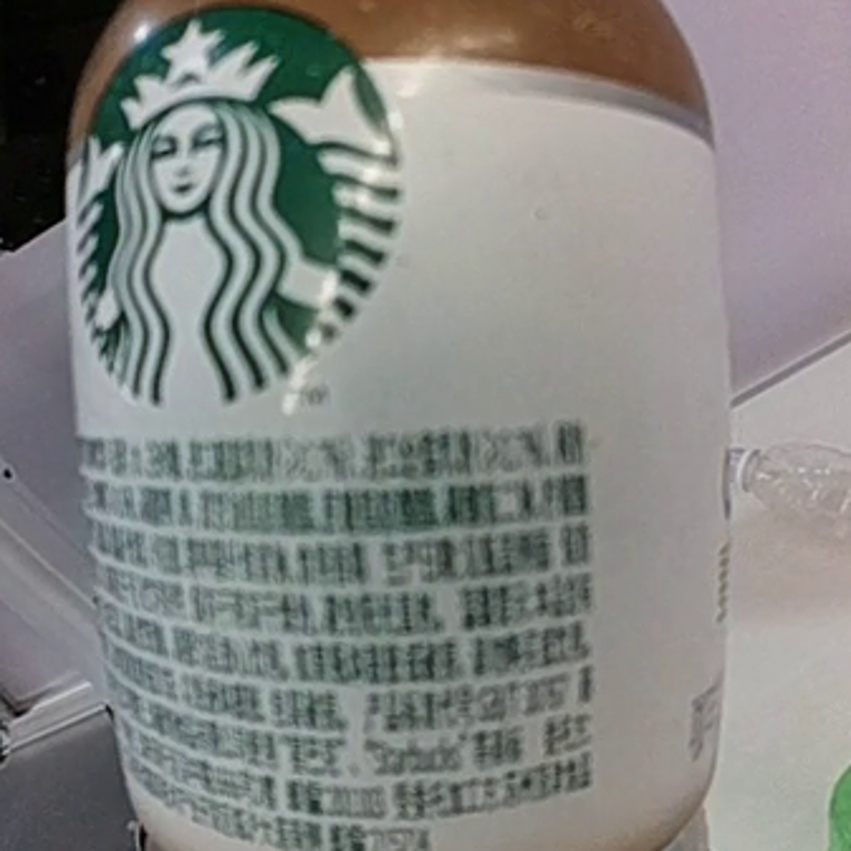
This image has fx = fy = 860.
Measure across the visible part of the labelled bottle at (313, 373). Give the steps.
True span ≈ 4.4 cm
Edge pixels: (76, 381), (725, 361)
Apparent span = √((725 − 76)² + (381 − 361)²) = 649 px
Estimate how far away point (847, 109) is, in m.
0.72
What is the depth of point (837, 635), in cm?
51.0
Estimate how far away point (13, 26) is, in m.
0.13
